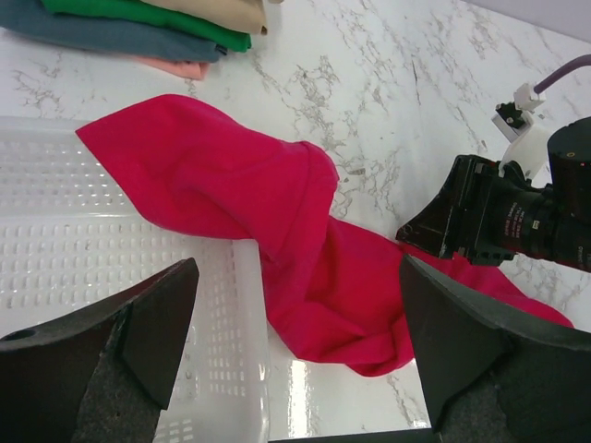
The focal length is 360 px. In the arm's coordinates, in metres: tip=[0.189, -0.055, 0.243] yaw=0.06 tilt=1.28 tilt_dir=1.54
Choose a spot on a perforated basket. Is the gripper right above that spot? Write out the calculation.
Perforated basket: at (77, 245)
Going straight down, the gripper lands at: (230, 325)
Gap right in the picture ≈ -0.145 m
Gap up in the picture ≈ 0.069 m
Picture right, in the arm's axes = (cos(yaw), sin(yaw)) = (cos(0.06), sin(0.06)) = (0.998, 0.060)
Picture up, in the arm's axes = (-sin(yaw), cos(yaw)) = (-0.060, 0.998)
Move = gap right × picture right + gap up × picture up = -0.145 × (0.998, 0.060) + 0.069 × (-0.060, 0.998) = (-0.149, 0.060) m
Goal = tip + move = (0.189, -0.055) + (-0.149, 0.060) = (0.040, 0.005) m
Distance to move = √((-0.149)² + 0.060²) = 0.161 m
Lined up (within 0.02 m)? 0.161 ≥ 0.02, so no
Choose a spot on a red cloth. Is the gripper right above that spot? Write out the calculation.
Red cloth: at (199, 174)
Going straight down, the gripper lands at: (230, 325)
Gap right in the picture ≈ -0.042 m
Gap up in the picture ≈ 0.101 m
Picture right, in the arm's axes = (cos(yaw), sin(yaw)) = (cos(0.06), sin(0.06)) = (0.998, 0.060)
Picture up, in the arm's axes = (-sin(yaw), cos(yaw)) = (-0.060, 0.998)
Move = gap right × picture right + gap up × picture up = -0.042 × (0.998, 0.060) + 0.101 × (-0.060, 0.998) = (-0.048, 0.098) m
Goal = tip + move = (0.189, -0.055) + (-0.048, 0.098) = (0.141, 0.043) m
Distance to move = √((-0.048)² + 0.098²) = 0.109 m
Lined up (within 0.02 m)? 0.109 ≥ 0.02, so no
